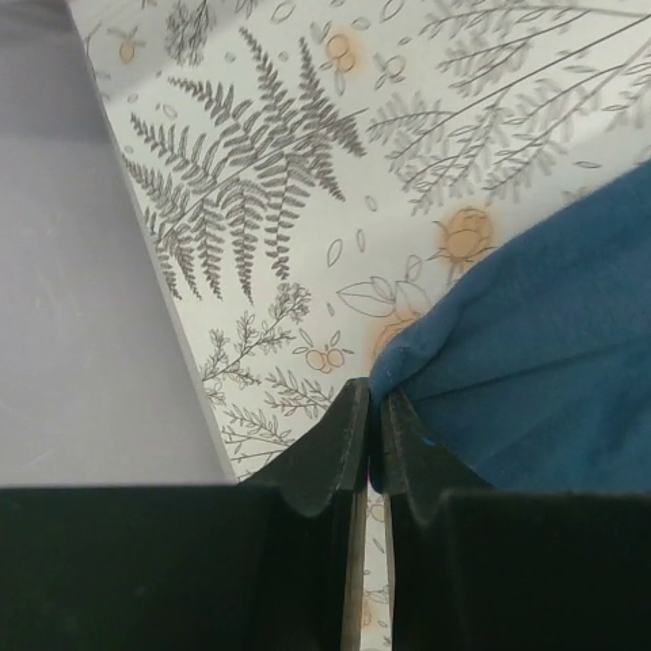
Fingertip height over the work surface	0.07 m
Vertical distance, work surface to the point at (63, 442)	0.05 m
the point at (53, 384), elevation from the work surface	0.04 m
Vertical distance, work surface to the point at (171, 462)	0.00 m
